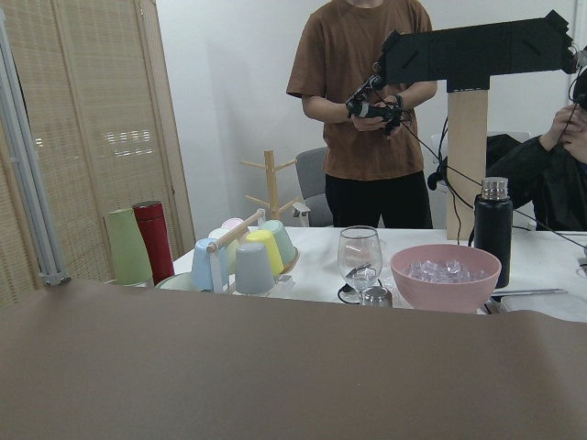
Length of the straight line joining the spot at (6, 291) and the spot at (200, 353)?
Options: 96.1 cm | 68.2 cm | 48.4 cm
96.1 cm
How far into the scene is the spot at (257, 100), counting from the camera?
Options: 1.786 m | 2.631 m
2.631 m
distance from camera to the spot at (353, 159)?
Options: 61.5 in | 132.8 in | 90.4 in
61.5 in
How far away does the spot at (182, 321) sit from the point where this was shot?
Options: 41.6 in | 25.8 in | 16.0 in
25.8 in
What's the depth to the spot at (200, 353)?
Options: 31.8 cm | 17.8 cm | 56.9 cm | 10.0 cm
56.9 cm
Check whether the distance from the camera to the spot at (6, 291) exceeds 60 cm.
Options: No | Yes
Yes
